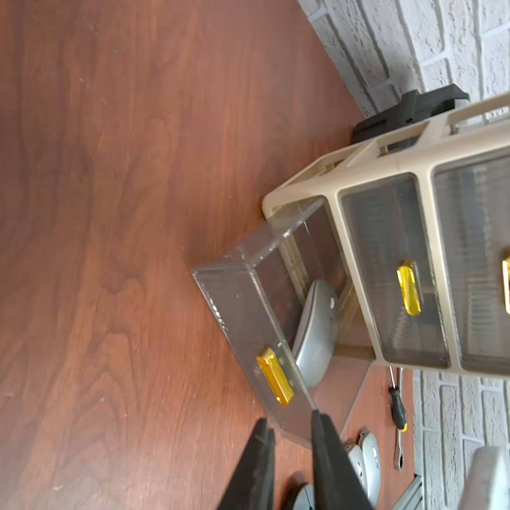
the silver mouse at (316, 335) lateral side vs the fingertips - right
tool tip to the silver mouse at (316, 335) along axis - 167 millimetres
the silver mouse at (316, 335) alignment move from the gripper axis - 21 millimetres to the right / 108 millimetres down
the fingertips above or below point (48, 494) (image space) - above
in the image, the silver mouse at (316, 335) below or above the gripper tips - above
